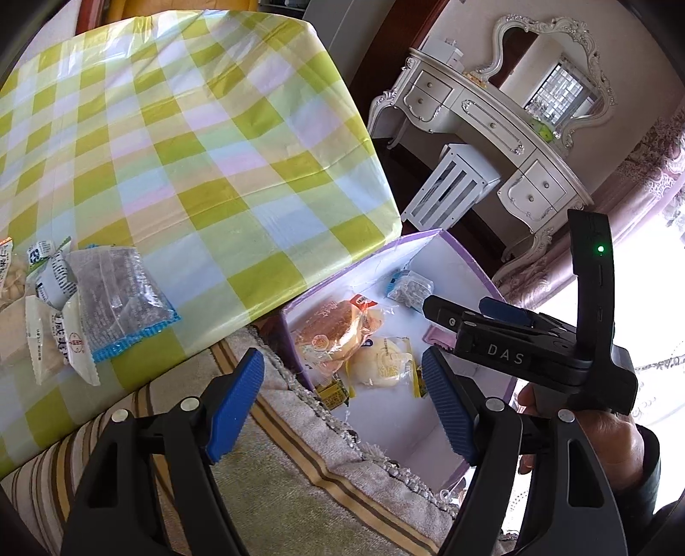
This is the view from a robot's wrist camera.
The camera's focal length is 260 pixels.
### Along the viewing direction, how far away is the fringe @ (346, 432)? Tell me briefly.
Close to 149 mm.

### Along the viewing direction, how far away is the yellow-green checked cloth @ (171, 150)? Tell me briefly.
Close to 238 mm.

### Along the viewing direction, how far away is the bread packet @ (334, 334)? Tell me briefly.
Close to 288 mm.

### Along the viewing direction, how far away is the spot at pixel (550, 222)? Tell me briefly.
Close to 951 mm.

### Along the viewing direction, how far away is the spot at pixel (152, 323)? Tell me briefly.
Close to 141 mm.

### Along the viewing direction, how far away is the spot at pixel (290, 267)? Tell me briefly.
Close to 220 mm.

